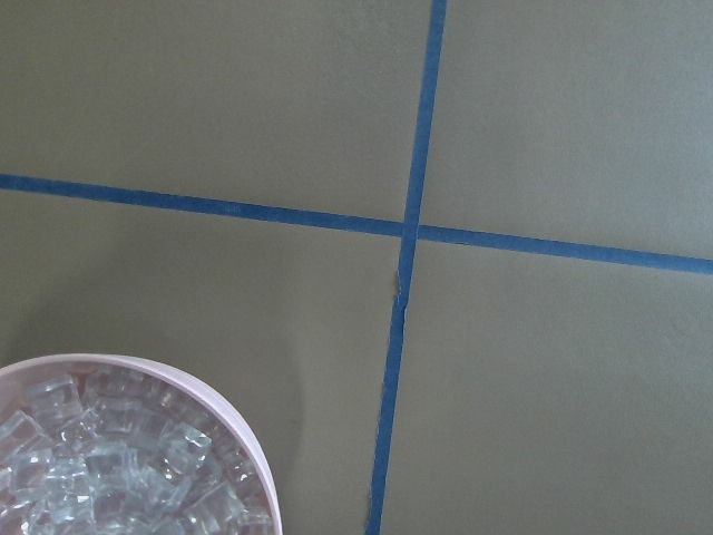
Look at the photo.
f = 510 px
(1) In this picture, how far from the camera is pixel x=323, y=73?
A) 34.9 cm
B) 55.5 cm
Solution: A
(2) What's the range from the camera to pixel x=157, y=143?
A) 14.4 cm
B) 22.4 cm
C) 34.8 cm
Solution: C
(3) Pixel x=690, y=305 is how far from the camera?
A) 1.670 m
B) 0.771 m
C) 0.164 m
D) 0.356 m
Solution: D
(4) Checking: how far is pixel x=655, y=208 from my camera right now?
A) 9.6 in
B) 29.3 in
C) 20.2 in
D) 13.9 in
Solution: D
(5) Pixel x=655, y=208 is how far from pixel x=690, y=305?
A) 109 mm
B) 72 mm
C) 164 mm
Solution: B
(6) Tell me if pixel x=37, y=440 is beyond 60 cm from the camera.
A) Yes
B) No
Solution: B
